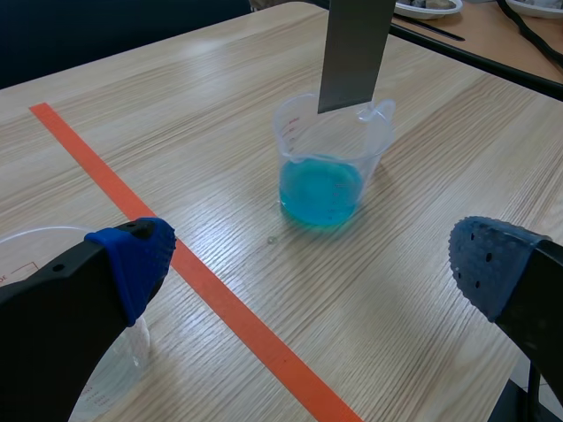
[request] What's the depth to pixel 439,44?
[A] 78.6 in [B] 42.9 in [C] 23.4 in [D] 144.2 in
[reply] C
[request] Say how far pixel 46,213 is from pixel 237,80.
[A] 11.5 in [B] 21.9 in
[reply] A
[request] Pick the nearer of pixel 457,262 and pixel 237,80.
[A] pixel 457,262 [B] pixel 237,80
[reply] A
[request] closest to cam between pixel 46,213 and pixel 137,92?
[A] pixel 137,92 [B] pixel 46,213
[reply] B
[request] Which lies at the greater depth: pixel 335,160 or pixel 386,211?
[A] pixel 335,160 [B] pixel 386,211
[reply] B
[request] Can you estimate how far pixel 137,92 is from pixel 457,262?
[A] 17.7 in [B] 10.5 in
[reply] A
